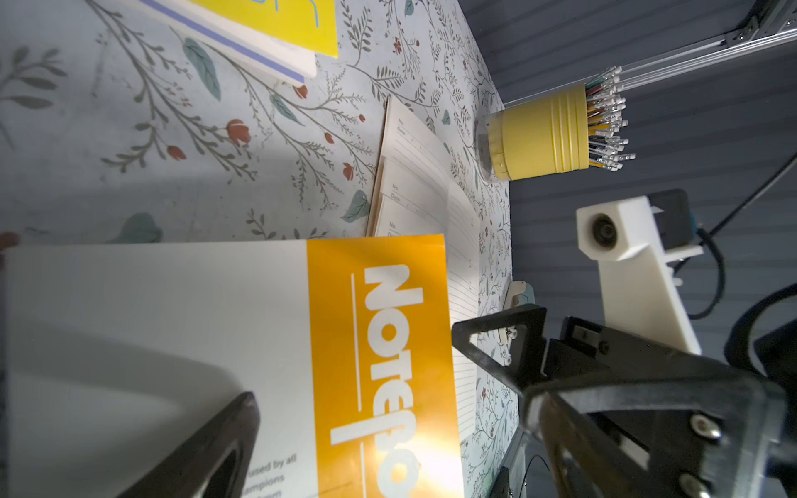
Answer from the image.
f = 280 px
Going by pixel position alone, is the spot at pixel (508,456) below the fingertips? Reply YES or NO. YES.
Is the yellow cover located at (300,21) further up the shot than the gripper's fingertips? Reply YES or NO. YES.
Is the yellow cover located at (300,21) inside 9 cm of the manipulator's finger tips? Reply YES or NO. NO.
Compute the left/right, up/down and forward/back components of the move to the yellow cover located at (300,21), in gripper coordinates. Left by 4.5 cm / up by 11.7 cm / forward by 9.5 cm.
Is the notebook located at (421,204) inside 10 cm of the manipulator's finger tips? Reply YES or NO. NO.
